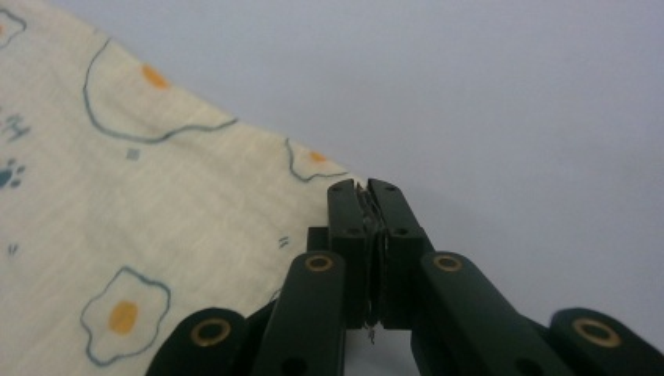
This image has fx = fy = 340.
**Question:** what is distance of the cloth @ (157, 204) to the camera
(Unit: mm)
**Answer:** approx. 126 millimetres

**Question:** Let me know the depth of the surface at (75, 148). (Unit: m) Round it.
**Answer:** approx. 0.14 metres

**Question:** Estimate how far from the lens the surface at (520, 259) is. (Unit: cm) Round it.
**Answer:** approx. 11 centimetres

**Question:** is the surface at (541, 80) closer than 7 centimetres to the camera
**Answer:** nope

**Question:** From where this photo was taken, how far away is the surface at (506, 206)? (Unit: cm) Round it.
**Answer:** approx. 12 centimetres

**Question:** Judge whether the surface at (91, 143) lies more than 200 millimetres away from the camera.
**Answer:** nope

